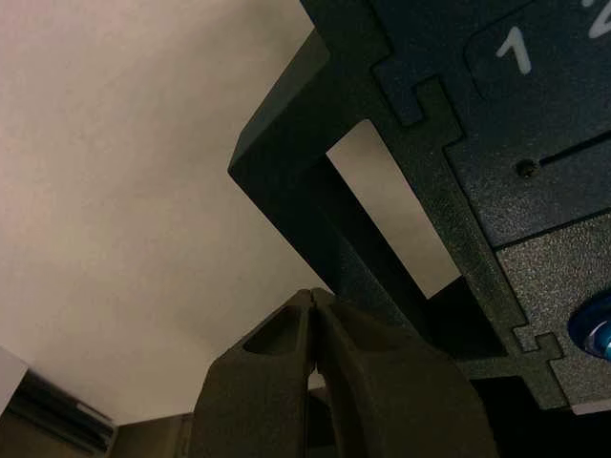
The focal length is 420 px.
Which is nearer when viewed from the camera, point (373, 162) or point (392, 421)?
point (392, 421)

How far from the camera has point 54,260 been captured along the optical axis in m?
0.264

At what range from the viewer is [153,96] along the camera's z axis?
0.186 metres

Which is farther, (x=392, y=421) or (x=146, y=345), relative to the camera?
(x=146, y=345)

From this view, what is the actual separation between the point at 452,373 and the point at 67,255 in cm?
25.8

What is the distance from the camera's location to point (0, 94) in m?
0.188

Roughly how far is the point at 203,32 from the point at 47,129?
0.098 metres

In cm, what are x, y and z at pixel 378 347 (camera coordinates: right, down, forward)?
(1.6, 2.6, 9.1)

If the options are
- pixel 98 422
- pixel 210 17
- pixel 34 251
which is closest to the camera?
pixel 210 17

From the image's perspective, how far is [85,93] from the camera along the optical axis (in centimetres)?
18.7

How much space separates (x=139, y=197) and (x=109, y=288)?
0.092 meters

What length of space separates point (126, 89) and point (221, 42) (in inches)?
2.01

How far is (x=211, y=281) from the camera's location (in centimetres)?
26.9

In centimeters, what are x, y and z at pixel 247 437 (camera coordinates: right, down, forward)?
(-1.0, 3.5, 6.8)

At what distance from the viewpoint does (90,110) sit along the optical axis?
19.2cm

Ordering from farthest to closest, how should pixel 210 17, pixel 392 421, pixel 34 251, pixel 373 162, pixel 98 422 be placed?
pixel 98 422 → pixel 34 251 → pixel 373 162 → pixel 210 17 → pixel 392 421

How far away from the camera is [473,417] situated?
71mm

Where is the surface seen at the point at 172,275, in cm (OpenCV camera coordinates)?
(-8.7, 3.0, 26.7)

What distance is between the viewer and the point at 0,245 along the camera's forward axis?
25.8 centimetres

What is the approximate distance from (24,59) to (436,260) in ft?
0.765

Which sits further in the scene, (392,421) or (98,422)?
(98,422)

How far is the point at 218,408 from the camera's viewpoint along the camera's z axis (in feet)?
0.229

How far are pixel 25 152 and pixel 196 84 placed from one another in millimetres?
105
